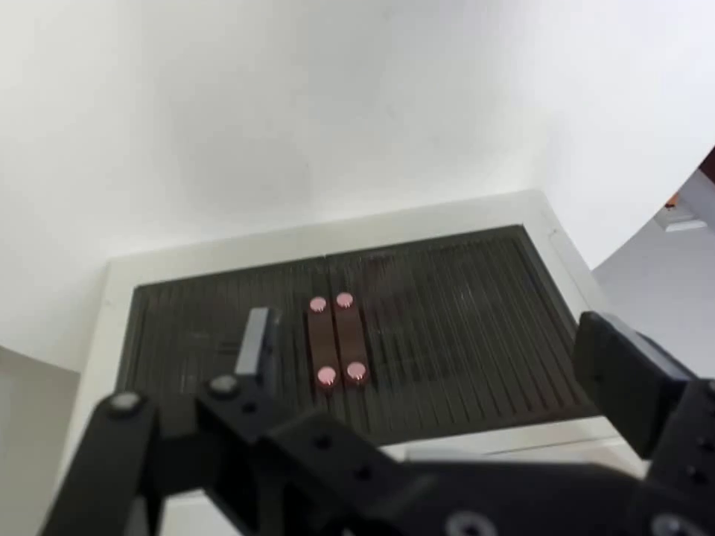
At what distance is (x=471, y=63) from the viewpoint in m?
0.468

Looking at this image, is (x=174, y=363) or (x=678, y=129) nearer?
(x=174, y=363)

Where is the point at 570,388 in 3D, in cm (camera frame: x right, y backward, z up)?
(15.8, -41.9, -9.0)

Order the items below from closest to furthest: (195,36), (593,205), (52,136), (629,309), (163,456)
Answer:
(163,456) < (195,36) < (52,136) < (593,205) < (629,309)

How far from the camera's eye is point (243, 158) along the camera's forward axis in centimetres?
50.5

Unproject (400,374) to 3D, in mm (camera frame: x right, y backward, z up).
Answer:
(34, -442, -86)

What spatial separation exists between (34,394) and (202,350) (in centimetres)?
50.9

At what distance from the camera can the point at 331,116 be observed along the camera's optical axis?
0.486 m

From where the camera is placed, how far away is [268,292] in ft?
1.672

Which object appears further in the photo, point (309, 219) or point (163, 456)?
point (309, 219)

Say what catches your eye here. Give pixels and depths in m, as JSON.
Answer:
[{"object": "bottom doors", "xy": [439, 319], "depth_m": 0.477}]

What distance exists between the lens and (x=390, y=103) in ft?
1.592

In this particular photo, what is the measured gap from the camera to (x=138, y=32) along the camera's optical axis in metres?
0.412

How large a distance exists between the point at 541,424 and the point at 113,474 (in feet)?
1.189

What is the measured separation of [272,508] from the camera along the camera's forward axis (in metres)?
0.097

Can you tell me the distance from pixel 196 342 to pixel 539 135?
1.226 ft

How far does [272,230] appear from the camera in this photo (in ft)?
1.855

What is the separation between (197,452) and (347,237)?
1.457 feet
